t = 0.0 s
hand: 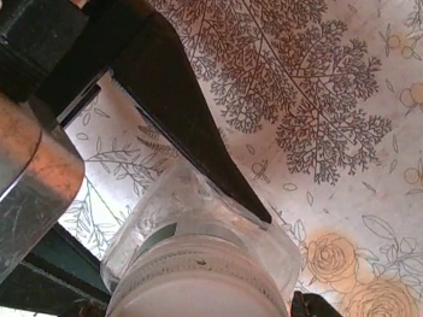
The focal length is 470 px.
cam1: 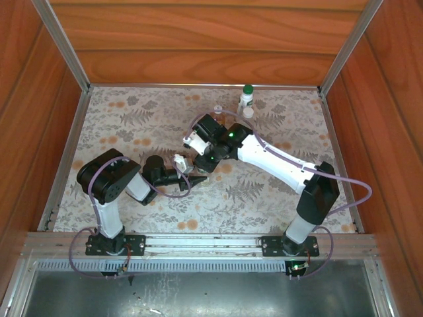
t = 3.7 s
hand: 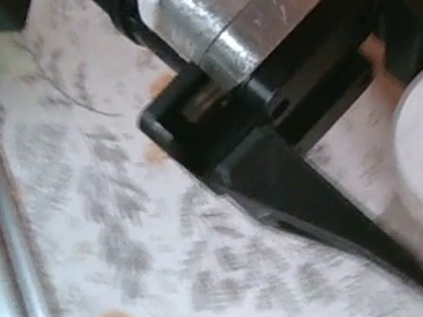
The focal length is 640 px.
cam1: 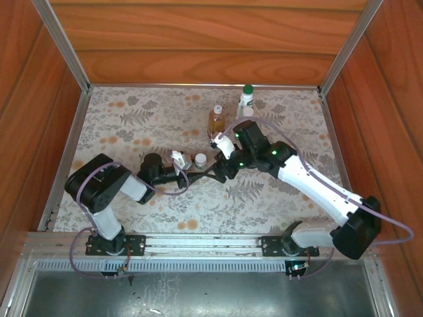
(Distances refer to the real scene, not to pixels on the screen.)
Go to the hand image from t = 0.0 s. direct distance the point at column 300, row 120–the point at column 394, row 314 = 12 cm
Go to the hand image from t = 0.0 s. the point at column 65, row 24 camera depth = 7 cm
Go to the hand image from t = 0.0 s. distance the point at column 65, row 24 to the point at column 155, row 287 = 5 cm
